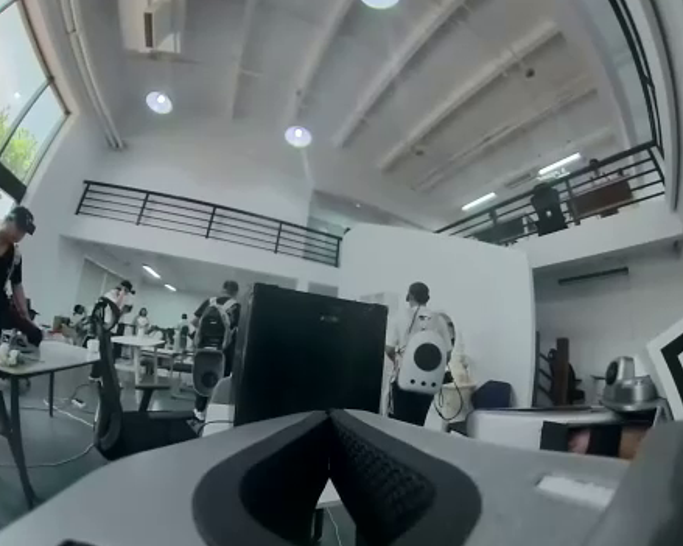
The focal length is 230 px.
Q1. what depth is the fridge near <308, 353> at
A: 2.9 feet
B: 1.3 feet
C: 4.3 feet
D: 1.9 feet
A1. D

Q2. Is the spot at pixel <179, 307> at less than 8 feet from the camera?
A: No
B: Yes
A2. A

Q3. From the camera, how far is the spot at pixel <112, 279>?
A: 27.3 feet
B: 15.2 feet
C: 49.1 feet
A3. B

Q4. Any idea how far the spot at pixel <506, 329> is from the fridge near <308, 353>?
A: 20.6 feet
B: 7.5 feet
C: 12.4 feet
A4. B

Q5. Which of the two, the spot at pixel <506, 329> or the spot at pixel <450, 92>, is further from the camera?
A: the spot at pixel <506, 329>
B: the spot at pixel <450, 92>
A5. B

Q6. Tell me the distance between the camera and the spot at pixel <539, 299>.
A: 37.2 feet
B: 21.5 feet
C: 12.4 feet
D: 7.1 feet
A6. C

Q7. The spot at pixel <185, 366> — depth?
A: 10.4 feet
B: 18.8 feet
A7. A

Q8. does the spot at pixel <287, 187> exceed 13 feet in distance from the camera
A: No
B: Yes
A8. B

